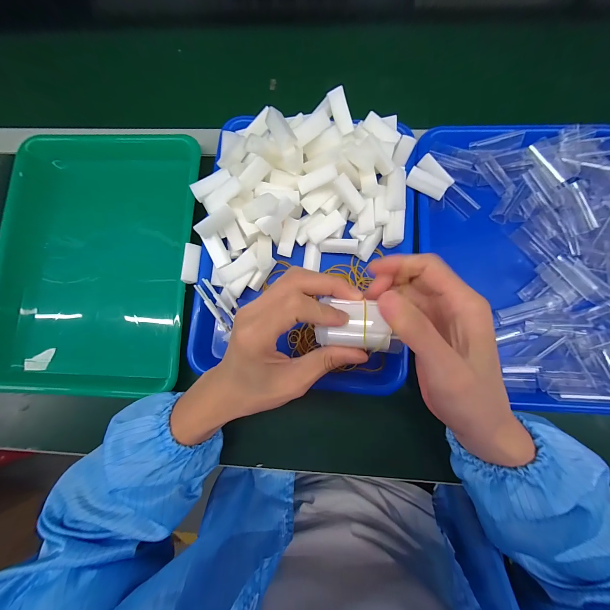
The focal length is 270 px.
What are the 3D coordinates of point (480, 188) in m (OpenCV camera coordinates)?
(0.220, -0.145, 0.339)

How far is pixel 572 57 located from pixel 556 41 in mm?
100

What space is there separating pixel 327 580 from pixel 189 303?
342mm

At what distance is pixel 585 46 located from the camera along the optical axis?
1.127 metres

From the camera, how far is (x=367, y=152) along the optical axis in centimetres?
29.2

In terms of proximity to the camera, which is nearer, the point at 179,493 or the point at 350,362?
the point at 350,362

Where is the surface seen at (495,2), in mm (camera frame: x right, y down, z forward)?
(857, -1359, 1220)

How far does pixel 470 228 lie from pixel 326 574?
0.439 metres

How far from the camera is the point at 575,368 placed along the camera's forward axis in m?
0.289

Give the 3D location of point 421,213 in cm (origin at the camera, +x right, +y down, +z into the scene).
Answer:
(13.7, -10.7, 31.9)

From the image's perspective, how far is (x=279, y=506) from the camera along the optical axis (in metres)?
0.342

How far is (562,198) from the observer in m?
0.300

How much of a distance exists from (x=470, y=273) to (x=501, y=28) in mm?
1725

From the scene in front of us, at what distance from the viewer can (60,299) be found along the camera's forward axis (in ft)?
1.363

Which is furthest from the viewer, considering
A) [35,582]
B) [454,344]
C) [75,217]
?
[75,217]

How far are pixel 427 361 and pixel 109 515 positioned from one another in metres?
0.311

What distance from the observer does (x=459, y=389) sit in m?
0.147

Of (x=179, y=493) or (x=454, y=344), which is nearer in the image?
(x=454, y=344)

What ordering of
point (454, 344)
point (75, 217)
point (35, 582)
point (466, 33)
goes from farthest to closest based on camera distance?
point (466, 33) > point (75, 217) > point (35, 582) > point (454, 344)

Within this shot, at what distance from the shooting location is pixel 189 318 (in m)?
0.316

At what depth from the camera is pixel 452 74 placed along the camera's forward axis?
1519 millimetres

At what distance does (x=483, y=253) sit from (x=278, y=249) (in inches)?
10.12
